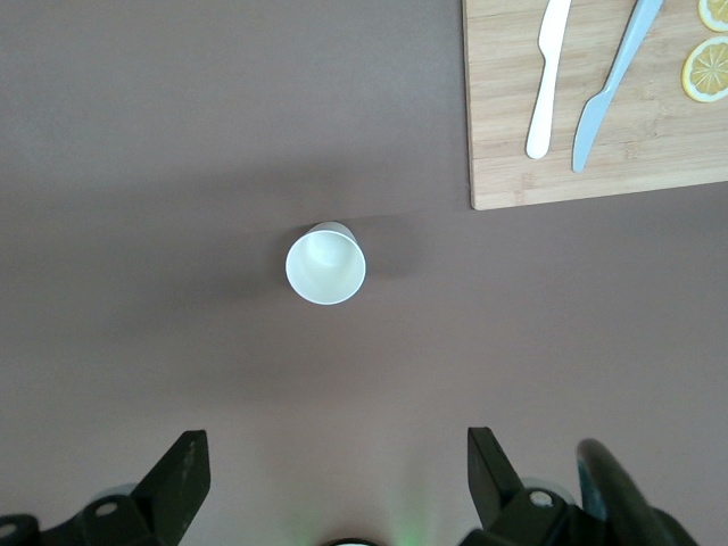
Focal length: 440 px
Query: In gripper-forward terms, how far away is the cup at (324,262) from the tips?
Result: 0.338m.
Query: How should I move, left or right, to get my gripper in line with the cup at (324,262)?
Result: Left.
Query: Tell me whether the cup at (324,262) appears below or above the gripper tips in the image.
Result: Above.
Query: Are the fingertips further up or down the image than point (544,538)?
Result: Up.
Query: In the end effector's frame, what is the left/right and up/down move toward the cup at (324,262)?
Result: Left by 0.033m; up by 0.035m.
